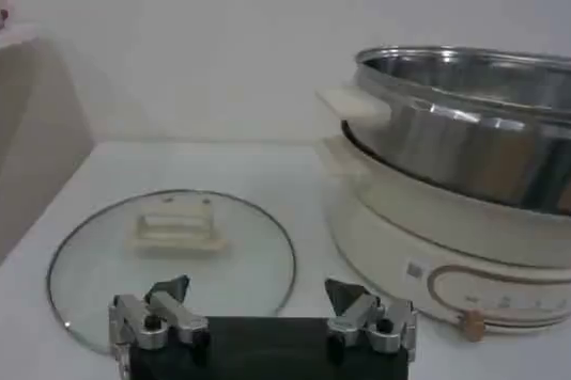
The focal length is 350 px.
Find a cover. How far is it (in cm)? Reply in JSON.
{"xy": [172, 267], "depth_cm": 41.4}
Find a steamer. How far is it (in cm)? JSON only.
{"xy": [468, 123], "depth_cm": 25.0}
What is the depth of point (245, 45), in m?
0.62
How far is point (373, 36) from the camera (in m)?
0.61
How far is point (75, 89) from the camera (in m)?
0.67
